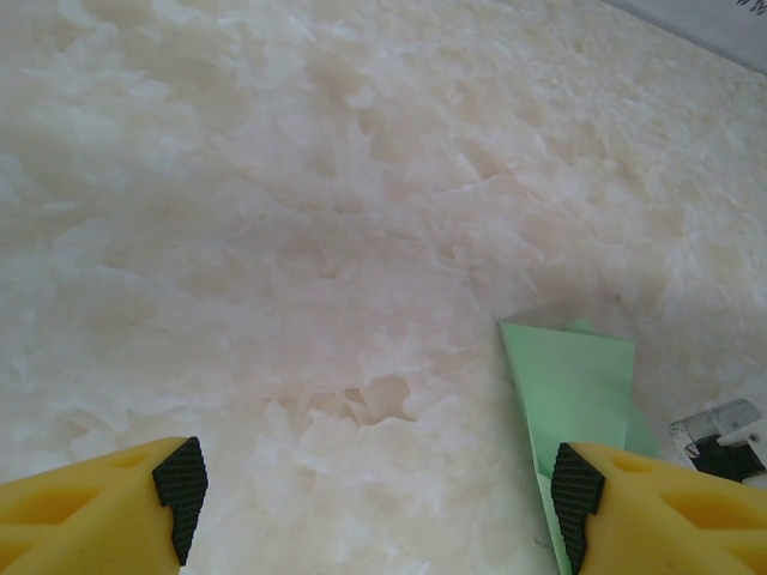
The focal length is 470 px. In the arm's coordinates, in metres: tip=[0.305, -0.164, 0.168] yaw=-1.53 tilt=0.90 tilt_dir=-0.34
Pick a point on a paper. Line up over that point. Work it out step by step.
Paper: at (571, 371)
Where the gripper would land: (240, 466)
Error right in the picture ≈ 0.212 m
Error up in the picture ≈ 0.061 m
Picture right, in the arm's axes = (cos(yaw), sin(yaw)) = (cos(-1.53), sin(-1.53)) = (0.041, -0.999)
Picture up, in the arm's axes = (-sin(yaw), cos(yaw)) = (0.999, 0.041)
Move = error right · picture right + error up · picture up = 0.212 · (0.041, -0.999) + 0.061 · (0.999, 0.041) = (0.070, -0.209) m
Goal = tip + move = (0.305, -0.164) + (0.070, -0.209) = (0.375, -0.373) m
Distance to move = √(0.070² + (-0.209)²) = 0.220 m
Lined up before moving (within 0.02 m)? 0.220 ≥ 0.02, so no
